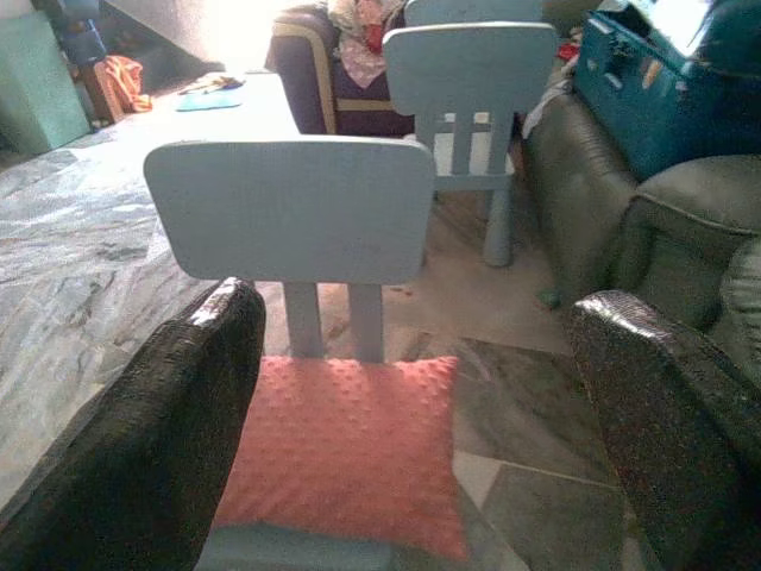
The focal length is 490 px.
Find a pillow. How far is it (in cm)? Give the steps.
Position in the image: (345, 455)
Opposite edges: (340, 537), (363, 363)
Size in the image = √((363 − 340)² + (537 − 363)²) = 176 px
True size ≈ 20.8 cm
Distance from the camera = focal length × true size / size in the image = 490 × 20.8 / 176 = 57.9 cm
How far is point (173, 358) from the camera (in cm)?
6.8
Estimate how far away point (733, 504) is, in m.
0.061
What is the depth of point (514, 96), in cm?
108.3
